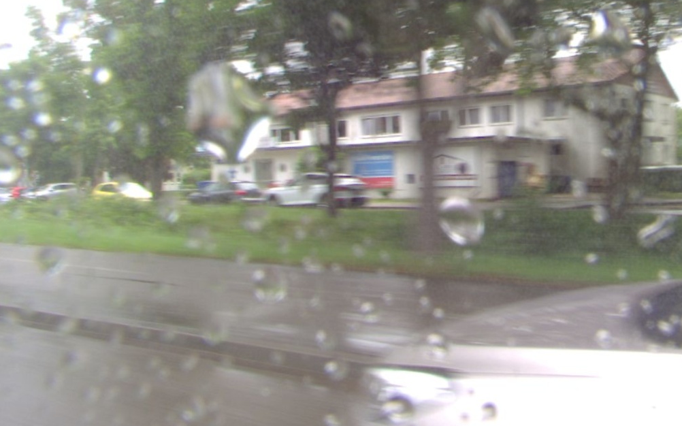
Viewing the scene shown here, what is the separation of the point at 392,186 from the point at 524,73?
9985mm

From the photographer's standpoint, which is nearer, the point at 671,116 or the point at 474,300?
the point at 474,300

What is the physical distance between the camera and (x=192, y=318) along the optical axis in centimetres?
742

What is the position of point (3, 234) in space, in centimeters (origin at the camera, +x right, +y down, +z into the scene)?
(-850, 50, 1869)

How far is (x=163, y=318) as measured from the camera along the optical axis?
756cm

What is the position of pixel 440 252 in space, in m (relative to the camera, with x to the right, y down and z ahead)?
(1.49, 0.57, 9.91)

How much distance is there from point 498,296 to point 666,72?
1645 inches

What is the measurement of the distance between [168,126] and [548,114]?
2301cm

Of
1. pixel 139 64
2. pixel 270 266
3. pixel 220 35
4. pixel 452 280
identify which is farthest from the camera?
pixel 139 64

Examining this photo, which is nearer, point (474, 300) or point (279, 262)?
point (474, 300)

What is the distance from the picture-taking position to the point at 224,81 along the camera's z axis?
1311cm

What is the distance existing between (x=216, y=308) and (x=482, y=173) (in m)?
27.3

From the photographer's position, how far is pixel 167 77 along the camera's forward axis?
29002 millimetres

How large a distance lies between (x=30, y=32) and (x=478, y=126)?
3021cm

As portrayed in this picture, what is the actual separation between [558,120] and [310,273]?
32580 millimetres

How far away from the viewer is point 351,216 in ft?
72.3

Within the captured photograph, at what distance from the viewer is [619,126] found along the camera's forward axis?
15284 mm

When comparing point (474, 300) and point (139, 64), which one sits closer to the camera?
point (474, 300)

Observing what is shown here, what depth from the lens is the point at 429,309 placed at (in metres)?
7.22

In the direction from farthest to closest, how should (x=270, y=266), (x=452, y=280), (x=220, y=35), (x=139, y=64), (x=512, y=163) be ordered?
1. (x=512, y=163)
2. (x=139, y=64)
3. (x=220, y=35)
4. (x=270, y=266)
5. (x=452, y=280)

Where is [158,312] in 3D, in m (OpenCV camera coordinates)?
(-1.95, 1.04, 7.75)

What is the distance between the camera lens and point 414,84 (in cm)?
970

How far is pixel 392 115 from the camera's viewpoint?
4805cm
